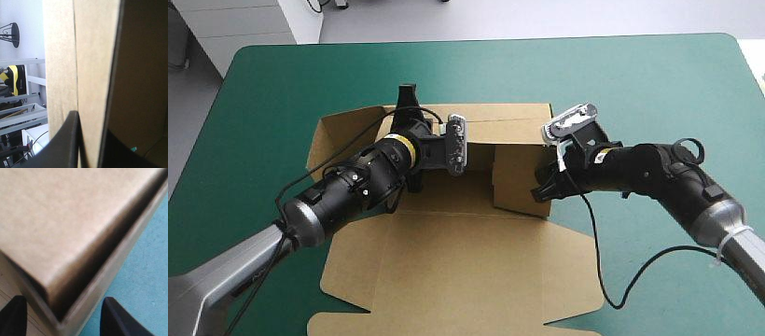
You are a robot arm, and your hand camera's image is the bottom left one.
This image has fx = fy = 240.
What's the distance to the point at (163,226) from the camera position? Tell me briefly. About 0.264 meters from the camera.
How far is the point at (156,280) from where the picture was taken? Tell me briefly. The camera is 0.247 meters from the point at (156,280).
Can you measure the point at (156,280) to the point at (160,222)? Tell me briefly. Best guess: 0.064 meters.
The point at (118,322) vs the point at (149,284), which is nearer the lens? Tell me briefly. The point at (118,322) is nearer.
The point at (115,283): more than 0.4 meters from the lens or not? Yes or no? no
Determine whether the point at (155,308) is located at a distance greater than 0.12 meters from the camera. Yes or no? yes
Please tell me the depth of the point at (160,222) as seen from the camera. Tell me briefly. That's 0.266 meters.
